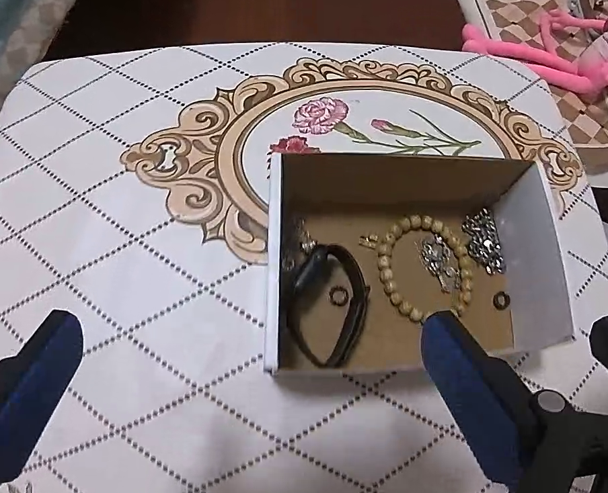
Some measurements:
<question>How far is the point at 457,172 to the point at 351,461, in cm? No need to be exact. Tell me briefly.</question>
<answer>Roughly 20 centimetres.</answer>
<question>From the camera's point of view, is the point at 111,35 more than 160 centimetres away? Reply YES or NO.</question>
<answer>NO</answer>
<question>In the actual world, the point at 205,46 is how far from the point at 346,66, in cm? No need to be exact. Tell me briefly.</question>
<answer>Somewhere around 14 centimetres.</answer>
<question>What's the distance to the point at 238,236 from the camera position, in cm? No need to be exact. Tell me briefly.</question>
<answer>Looks like 29 centimetres.</answer>
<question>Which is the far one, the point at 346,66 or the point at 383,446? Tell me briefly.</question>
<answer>The point at 346,66.</answer>
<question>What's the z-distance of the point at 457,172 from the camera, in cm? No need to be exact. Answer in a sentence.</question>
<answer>The point at 457,172 sits about 25 centimetres away.</answer>
